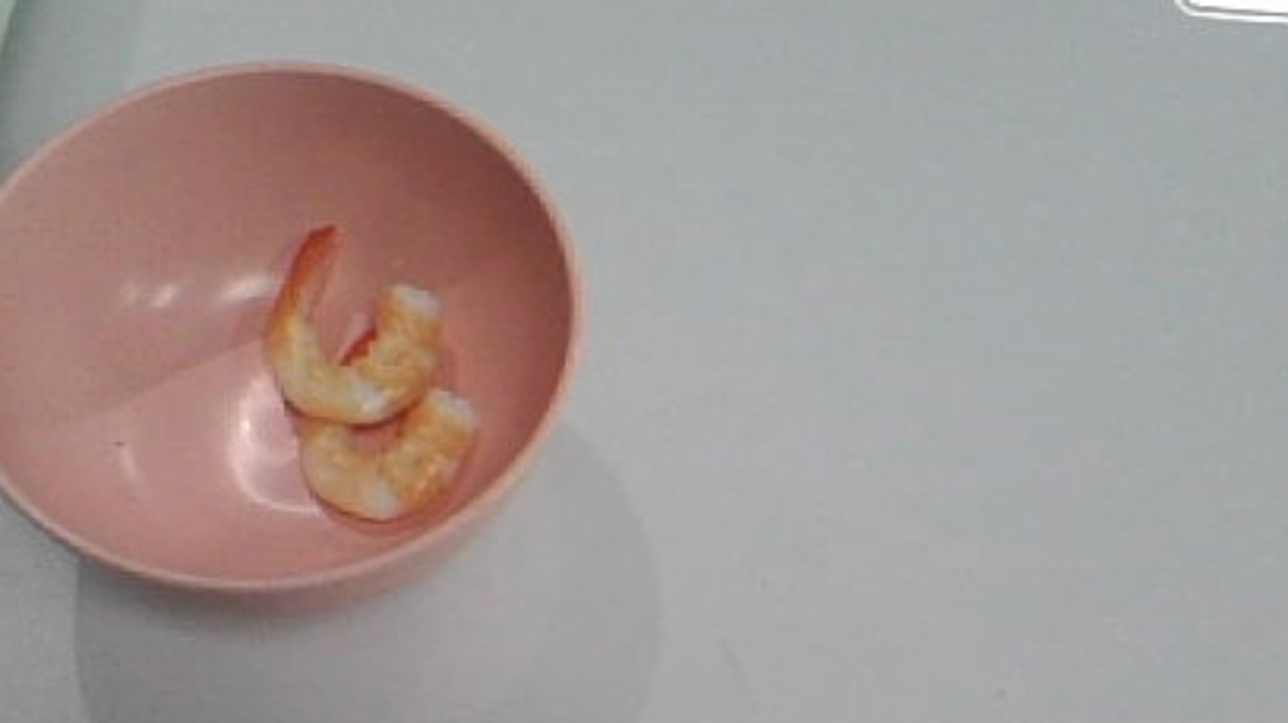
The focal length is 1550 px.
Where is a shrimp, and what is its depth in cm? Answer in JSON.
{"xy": [374, 481], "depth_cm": 36.2}
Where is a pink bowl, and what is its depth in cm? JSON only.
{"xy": [121, 269], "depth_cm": 36.7}
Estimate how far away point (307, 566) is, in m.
0.358
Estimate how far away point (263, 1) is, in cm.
44.9
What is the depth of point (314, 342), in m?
0.375
